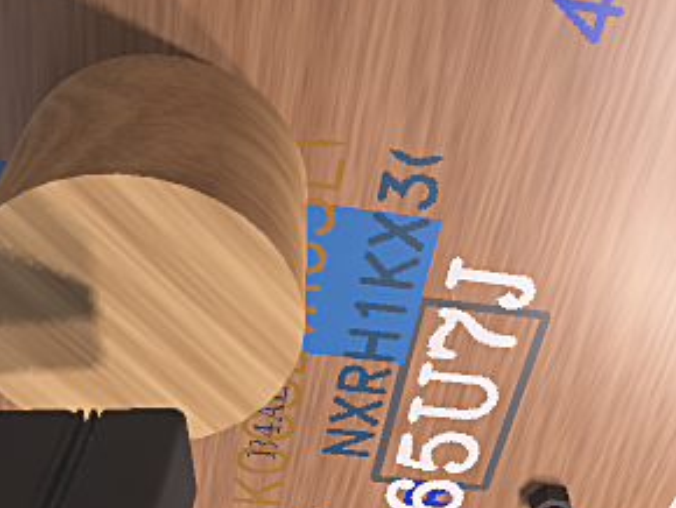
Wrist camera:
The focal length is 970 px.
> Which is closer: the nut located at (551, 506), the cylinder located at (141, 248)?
cylinder
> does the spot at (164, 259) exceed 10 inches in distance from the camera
no
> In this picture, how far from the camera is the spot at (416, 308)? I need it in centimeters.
19.9
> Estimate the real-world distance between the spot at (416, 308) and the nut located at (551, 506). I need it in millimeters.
72
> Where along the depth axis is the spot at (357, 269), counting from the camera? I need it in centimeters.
19.4
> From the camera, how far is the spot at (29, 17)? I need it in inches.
6.4
